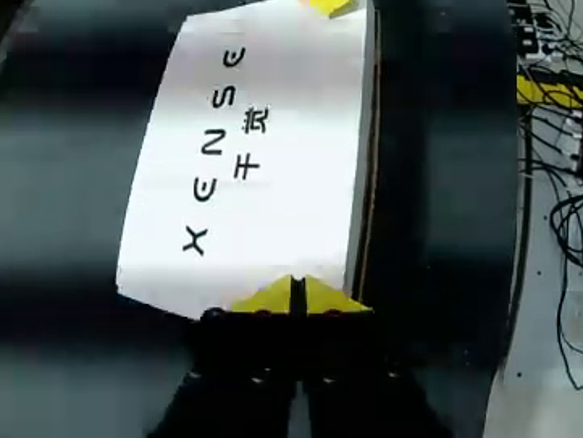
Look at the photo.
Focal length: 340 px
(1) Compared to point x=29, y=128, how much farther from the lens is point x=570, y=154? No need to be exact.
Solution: About 392mm
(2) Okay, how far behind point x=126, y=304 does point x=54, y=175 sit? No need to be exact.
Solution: About 43mm
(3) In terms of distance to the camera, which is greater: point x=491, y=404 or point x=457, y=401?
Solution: Point x=491, y=404
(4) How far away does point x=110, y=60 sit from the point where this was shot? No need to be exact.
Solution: About 277mm
